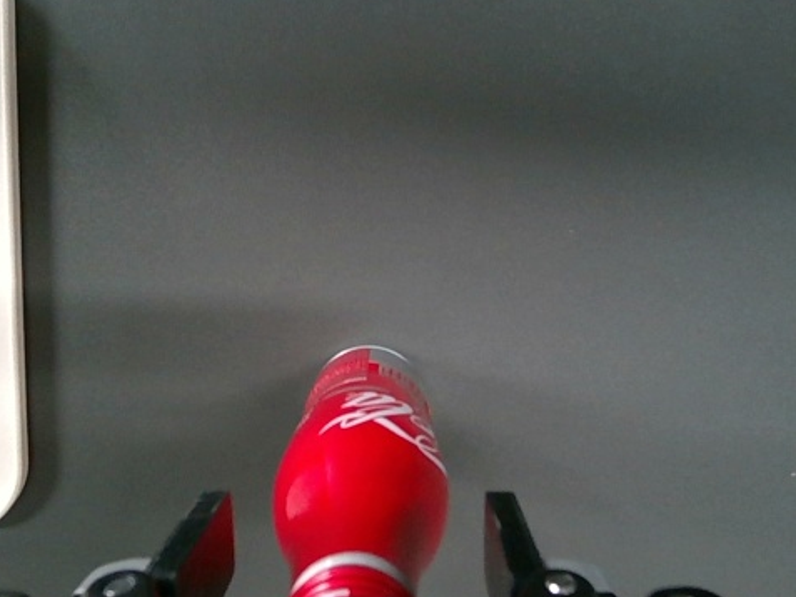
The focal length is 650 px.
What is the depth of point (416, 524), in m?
0.14
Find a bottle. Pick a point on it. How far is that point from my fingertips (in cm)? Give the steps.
Where the fingertips would meet: at (349, 518), depth ≈ 15.5 cm
Bottle: at (361, 484), depth ≈ 14.8 cm
Forward = object depth - fingertip depth = 14.8 - 15.5 = -0.7 cm
Right of the fingertips ≈ 0.3 cm
Down from the fingertips ≈ -1.0 cm
Distance = √(forward² + right² + down²) = √((-0.7)² + 0.3² + (-1.0)²) = 1.3 cm
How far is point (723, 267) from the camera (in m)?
0.29
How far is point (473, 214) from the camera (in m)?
0.28
